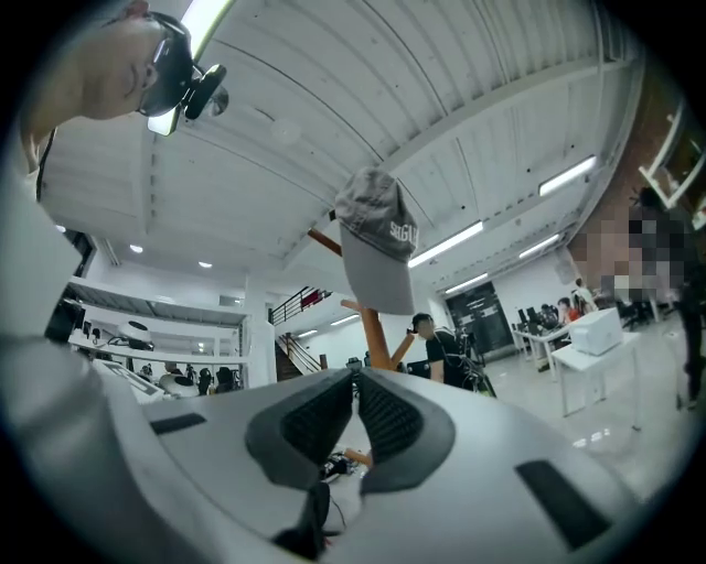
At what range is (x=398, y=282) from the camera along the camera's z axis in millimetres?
211

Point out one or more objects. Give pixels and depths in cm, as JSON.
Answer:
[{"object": "cap", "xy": [377, 248], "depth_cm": 20.5}]

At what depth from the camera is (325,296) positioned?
458.1 cm

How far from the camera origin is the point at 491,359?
11.915 feet

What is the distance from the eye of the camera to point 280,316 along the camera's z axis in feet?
18.17

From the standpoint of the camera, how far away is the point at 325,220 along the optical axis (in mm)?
1835

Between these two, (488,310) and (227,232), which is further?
(488,310)

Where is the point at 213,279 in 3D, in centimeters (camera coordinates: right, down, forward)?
(-223.9, -8.9, 219.2)

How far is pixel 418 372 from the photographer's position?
3.66m

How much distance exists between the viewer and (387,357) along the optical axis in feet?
0.80

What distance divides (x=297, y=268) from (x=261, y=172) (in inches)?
63.44

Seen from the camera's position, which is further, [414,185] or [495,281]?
[495,281]

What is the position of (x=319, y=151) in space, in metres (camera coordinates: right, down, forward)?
(-0.290, -1.119, 1.160)

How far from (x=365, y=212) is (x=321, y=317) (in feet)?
15.40

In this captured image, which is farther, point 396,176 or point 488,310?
point 488,310

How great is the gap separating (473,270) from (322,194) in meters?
4.20

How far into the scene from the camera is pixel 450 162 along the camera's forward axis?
4.558 feet

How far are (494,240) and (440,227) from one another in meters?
1.74
